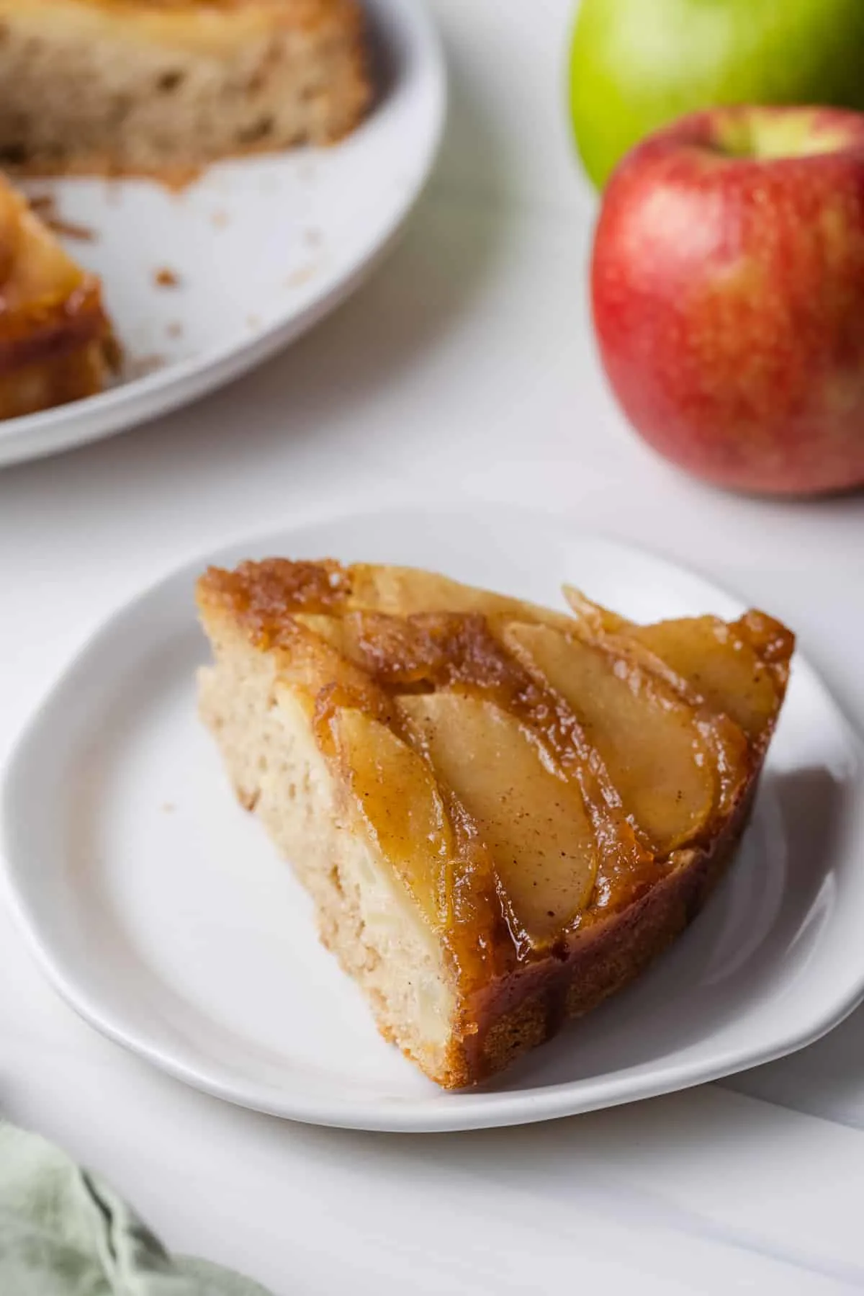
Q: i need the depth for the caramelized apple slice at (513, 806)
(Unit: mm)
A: It's roughly 470 millimetres from the lens.
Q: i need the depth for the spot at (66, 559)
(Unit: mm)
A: It's roughly 610 millimetres from the lens.
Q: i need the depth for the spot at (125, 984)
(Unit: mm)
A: It's roughly 487 millimetres from the lens.
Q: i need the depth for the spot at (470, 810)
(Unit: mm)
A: It's roughly 468 millimetres from the lens.
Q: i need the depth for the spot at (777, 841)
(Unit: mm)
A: It's roughly 521 millimetres from the lens.
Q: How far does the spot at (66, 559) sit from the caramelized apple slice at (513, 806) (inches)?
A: Approximately 7.2 inches.
